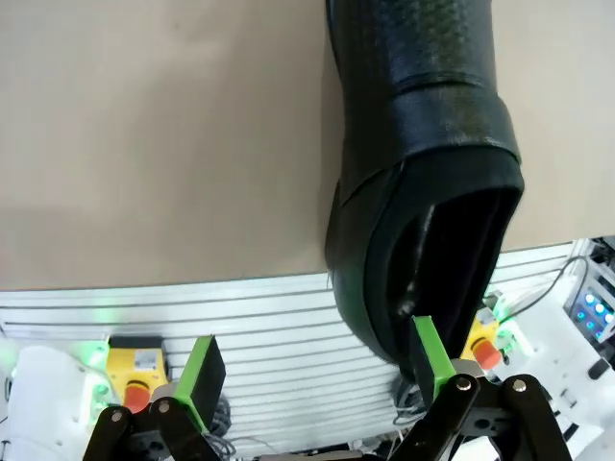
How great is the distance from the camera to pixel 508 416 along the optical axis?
81mm

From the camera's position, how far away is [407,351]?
0.526ft

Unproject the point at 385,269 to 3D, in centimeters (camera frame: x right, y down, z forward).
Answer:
(3.0, 1.3, 13.4)

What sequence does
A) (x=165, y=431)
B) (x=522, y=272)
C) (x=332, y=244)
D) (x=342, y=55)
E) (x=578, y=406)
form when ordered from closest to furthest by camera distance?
(x=165, y=431) → (x=342, y=55) → (x=332, y=244) → (x=578, y=406) → (x=522, y=272)

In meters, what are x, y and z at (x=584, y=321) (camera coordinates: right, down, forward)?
(2.085, 0.644, 1.999)

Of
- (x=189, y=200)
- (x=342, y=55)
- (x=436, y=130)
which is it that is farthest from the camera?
(x=189, y=200)

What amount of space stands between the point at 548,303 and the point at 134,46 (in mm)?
675

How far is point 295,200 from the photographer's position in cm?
20.2

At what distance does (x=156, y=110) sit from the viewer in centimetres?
15.7

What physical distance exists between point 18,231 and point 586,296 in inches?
112.78

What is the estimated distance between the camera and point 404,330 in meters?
0.160

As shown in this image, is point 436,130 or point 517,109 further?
point 517,109

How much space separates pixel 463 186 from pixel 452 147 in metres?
0.013

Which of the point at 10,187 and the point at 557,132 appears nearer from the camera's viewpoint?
the point at 10,187

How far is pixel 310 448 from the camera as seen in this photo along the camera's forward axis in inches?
26.88

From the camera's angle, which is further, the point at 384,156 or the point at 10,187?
the point at 10,187

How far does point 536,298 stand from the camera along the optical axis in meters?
0.530

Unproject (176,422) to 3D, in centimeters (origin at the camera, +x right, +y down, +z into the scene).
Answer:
(-3.8, 5.4, 8.6)

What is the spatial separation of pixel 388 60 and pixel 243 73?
0.077 metres

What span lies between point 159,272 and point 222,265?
0.041 meters

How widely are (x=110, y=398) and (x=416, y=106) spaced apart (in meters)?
0.528

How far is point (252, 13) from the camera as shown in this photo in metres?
0.143

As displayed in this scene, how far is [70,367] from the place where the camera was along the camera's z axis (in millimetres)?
374
